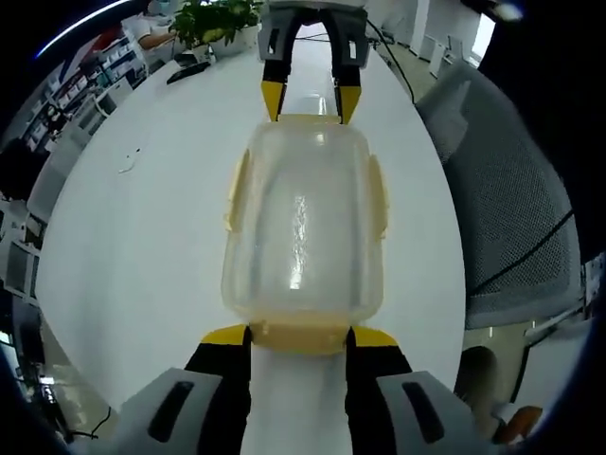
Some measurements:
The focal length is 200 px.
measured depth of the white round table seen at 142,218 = 0.24 metres
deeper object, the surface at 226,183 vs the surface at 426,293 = the surface at 226,183
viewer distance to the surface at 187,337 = 0.17 metres
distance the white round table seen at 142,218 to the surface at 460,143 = 0.55 metres
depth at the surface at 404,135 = 0.28 metres
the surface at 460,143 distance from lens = 0.25 metres
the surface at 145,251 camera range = 0.21 metres
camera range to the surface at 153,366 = 0.16 metres
